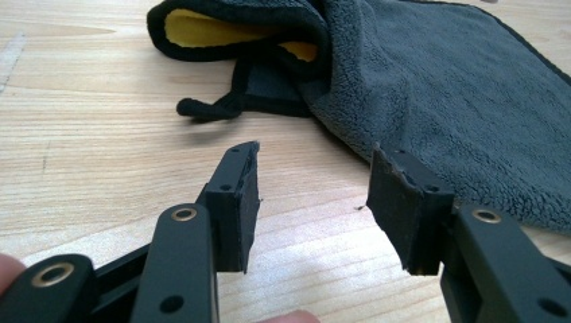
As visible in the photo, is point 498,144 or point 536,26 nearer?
point 498,144

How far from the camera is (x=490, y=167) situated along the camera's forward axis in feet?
0.59

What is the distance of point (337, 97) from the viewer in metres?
0.17

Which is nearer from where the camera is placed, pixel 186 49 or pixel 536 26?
pixel 186 49

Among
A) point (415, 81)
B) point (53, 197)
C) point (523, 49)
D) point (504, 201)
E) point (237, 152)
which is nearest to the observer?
point (237, 152)

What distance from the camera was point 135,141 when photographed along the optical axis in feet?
0.49

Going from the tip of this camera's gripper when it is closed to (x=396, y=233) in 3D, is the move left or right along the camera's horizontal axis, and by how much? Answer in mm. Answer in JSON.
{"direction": "right", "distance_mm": 23}

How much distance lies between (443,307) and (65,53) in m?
0.25

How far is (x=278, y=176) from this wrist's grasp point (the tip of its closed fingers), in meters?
0.04

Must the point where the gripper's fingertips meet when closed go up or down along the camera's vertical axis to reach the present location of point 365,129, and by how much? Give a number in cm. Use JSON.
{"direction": "up", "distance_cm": 2.0}

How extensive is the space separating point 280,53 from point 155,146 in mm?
101

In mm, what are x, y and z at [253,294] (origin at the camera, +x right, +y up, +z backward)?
(-13, -53, -118)

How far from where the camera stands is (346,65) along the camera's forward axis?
0.17 m

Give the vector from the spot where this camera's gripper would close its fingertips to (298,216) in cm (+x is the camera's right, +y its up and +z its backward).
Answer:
(-0.4, -2.4, -3.1)

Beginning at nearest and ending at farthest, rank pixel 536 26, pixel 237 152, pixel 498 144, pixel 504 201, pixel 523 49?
pixel 237 152, pixel 504 201, pixel 498 144, pixel 523 49, pixel 536 26

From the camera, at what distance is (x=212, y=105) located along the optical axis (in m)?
0.17

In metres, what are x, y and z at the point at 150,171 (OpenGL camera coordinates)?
(-0.066, -0.005, -0.142)

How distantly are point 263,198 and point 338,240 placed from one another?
41 mm

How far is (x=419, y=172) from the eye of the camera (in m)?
0.08

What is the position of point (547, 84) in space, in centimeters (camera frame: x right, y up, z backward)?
(23.5, 7.0, -26.1)

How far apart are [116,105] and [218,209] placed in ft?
0.41

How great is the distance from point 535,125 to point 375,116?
14.5cm

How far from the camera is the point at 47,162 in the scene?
0.14m

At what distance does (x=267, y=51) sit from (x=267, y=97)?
3.8 cm

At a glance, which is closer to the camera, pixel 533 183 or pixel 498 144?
pixel 533 183

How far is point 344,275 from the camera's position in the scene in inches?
5.07

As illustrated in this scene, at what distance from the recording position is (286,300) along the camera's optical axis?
0.388ft
